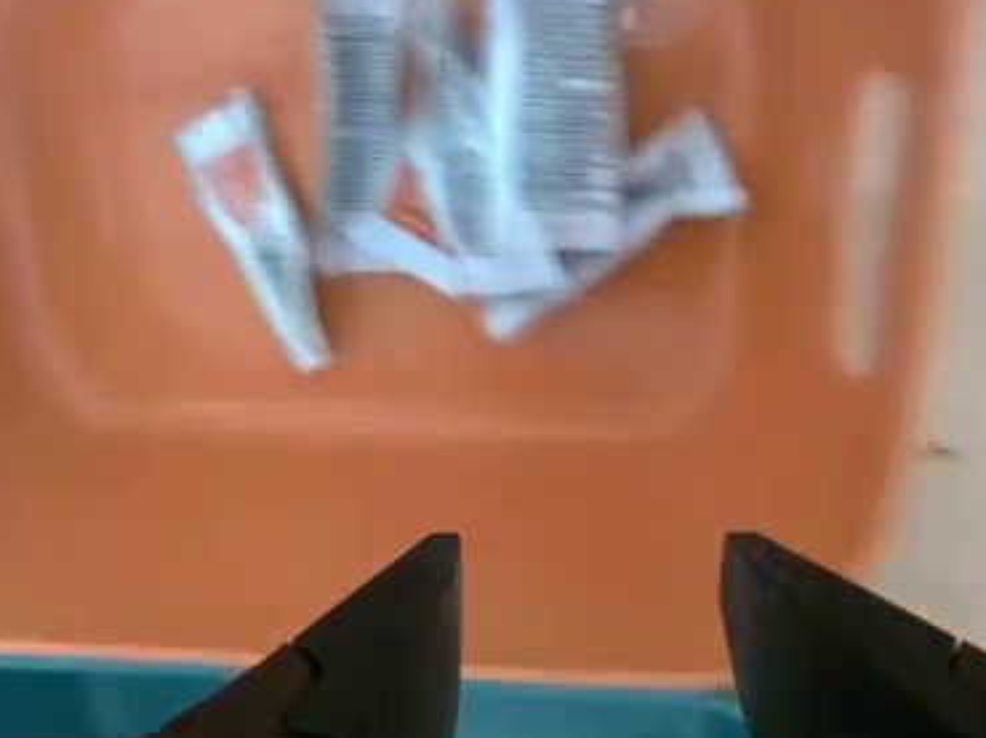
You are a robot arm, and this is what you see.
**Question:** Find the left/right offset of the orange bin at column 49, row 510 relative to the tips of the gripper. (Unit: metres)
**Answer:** left by 0.115 metres

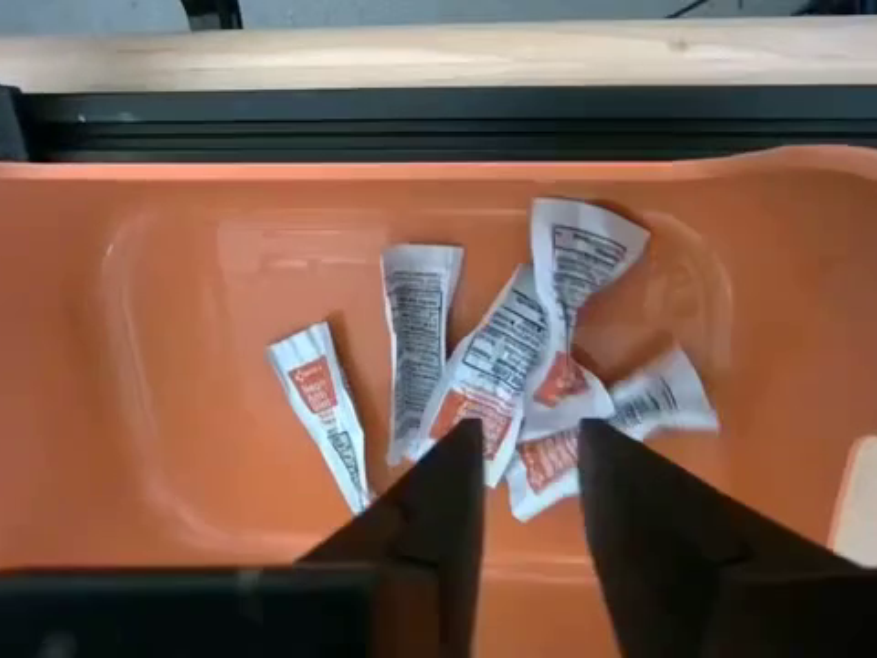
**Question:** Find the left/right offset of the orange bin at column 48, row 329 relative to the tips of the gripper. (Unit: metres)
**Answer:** left by 0.123 metres

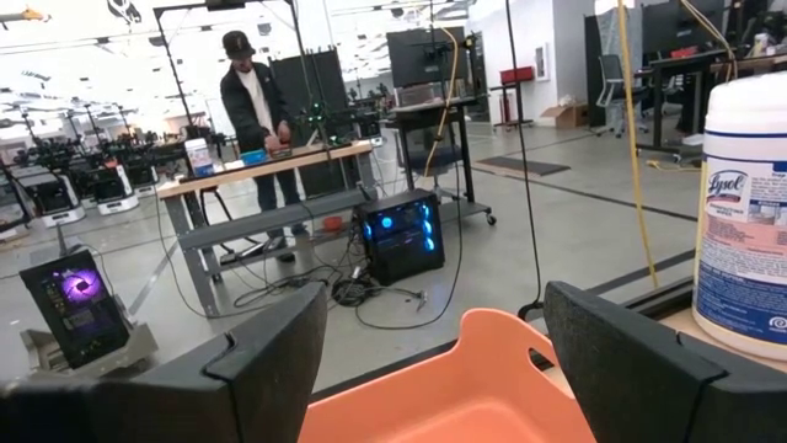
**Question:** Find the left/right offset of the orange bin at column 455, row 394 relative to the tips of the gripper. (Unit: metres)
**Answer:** right by 0.037 metres

